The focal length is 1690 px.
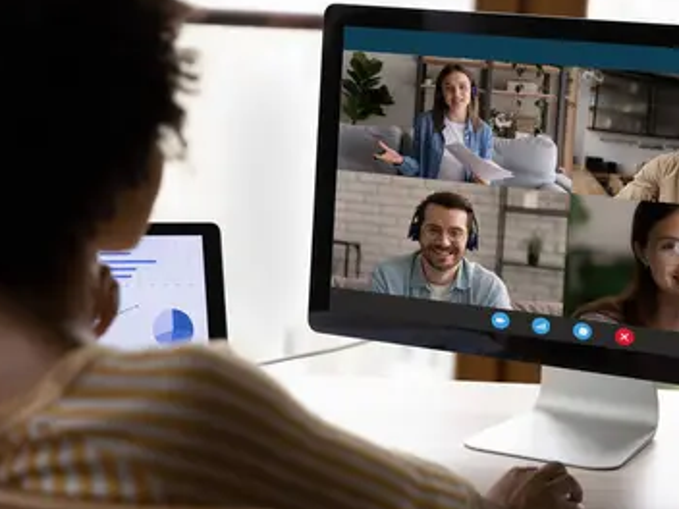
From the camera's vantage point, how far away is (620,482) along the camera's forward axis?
5.85 feet

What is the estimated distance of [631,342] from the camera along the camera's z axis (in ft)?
6.06

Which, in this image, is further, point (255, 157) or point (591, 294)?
point (255, 157)

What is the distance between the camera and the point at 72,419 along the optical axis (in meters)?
1.16

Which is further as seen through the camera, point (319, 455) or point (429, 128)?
point (429, 128)

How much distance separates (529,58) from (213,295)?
52cm

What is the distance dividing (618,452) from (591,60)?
0.43m

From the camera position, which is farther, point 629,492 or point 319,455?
point 629,492

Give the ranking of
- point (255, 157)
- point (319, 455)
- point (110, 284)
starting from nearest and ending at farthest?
point (319, 455) → point (110, 284) → point (255, 157)

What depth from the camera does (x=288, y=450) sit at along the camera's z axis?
3.91ft

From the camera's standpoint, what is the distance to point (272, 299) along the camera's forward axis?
275 cm

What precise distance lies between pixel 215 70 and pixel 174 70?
1.49m

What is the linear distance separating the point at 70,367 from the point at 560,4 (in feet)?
5.31

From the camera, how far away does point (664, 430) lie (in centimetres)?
200

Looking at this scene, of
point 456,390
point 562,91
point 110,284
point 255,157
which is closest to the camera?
point 110,284

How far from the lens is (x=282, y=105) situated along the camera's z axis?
272 cm

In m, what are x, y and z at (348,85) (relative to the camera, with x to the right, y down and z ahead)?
(0.01, -0.19, 1.95)

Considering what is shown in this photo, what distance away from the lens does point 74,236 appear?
1.22m

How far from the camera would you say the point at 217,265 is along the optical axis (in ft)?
6.90

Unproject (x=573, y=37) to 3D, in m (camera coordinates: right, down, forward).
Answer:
(0.25, -0.23, 1.82)

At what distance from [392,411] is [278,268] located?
0.73m

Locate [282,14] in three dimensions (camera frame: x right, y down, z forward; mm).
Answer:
(-91, -382, 2694)

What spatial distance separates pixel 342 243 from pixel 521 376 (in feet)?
2.79
